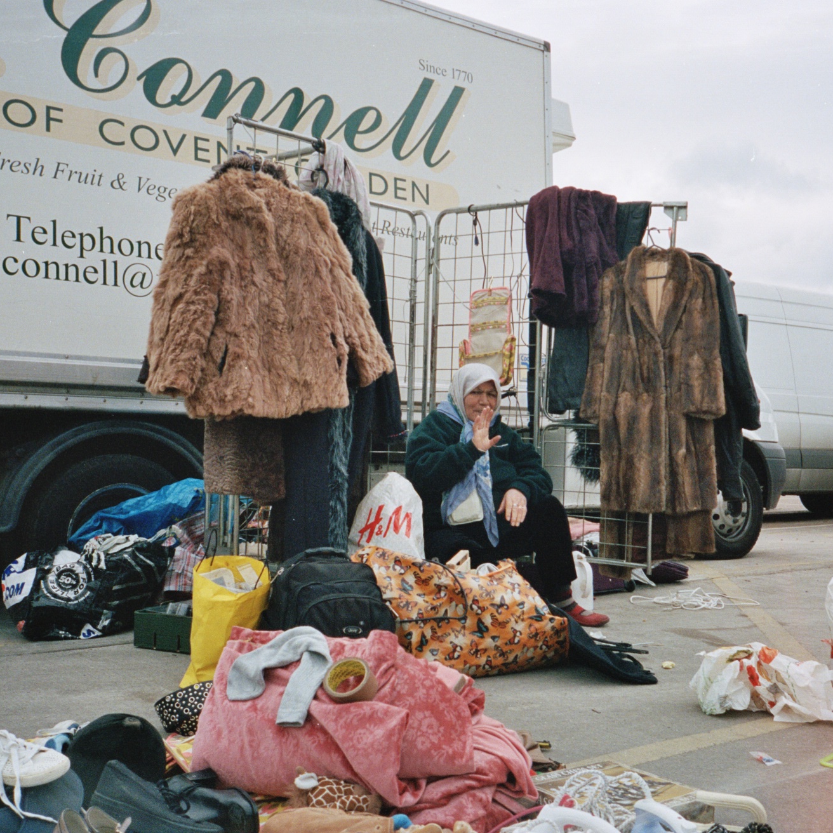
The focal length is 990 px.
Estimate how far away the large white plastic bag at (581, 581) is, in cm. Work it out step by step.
Edges: (581, 552), (583, 608)
True size ~ 29.5 cm
Apparent size = sqrt((583 - 581)**2 + (608 - 552)**2) = 56 px
Distance from the camera = focal length * true size / apparent size = 990 * 29.5 / 56 = 521.5 cm
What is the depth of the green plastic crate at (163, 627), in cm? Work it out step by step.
Edges: (133, 626), (190, 626)
True size ~ 26.0 cm
Apparent size = 190 - 133 = 57 px
Distance from the camera = focal length * true size / apparent size = 990 * 26.0 / 57 = 451.6 cm
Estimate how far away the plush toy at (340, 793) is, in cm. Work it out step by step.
Edges: (291, 786), (380, 812)
True size ~ 22.1 cm
Apparent size = sqrt((380 - 291)**2 + (812 - 786)**2) = 93 px
Distance from the camera = focal length * true size / apparent size = 990 * 22.1 / 93 = 235.3 cm
